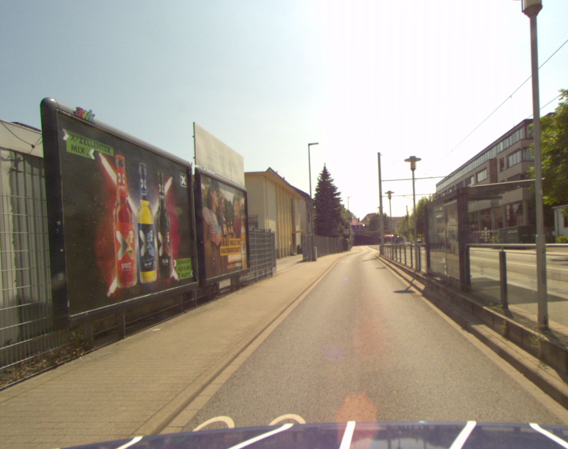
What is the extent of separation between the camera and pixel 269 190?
105 feet

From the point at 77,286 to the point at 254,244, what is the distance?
832 centimetres

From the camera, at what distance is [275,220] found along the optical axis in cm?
3305

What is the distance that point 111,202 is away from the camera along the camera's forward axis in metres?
6.03

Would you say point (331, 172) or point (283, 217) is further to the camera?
point (331, 172)

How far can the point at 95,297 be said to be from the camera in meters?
5.50

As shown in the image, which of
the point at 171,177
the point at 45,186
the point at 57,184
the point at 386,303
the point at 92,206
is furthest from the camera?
the point at 386,303

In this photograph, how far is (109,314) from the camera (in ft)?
18.9

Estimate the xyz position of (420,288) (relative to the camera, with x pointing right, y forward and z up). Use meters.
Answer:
(4.26, 10.26, -1.99)

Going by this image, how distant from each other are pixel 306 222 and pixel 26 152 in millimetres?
49278

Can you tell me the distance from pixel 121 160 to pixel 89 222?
1.30 meters

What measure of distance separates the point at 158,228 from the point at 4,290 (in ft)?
8.57

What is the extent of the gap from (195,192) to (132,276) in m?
2.95

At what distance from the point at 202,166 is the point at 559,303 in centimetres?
803

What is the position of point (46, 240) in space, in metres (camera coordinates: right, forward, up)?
(-2.69, 4.80, -0.21)

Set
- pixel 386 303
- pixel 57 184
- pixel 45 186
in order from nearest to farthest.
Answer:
pixel 45 186 < pixel 57 184 < pixel 386 303

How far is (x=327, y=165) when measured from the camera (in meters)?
52.2

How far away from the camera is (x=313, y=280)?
14.9m

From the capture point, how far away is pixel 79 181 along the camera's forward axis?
5417mm

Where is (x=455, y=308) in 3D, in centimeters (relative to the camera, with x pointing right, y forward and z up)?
(370, 700, -181)

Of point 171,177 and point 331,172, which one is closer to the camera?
point 171,177

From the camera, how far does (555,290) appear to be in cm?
370

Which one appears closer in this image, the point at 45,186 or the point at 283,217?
the point at 45,186
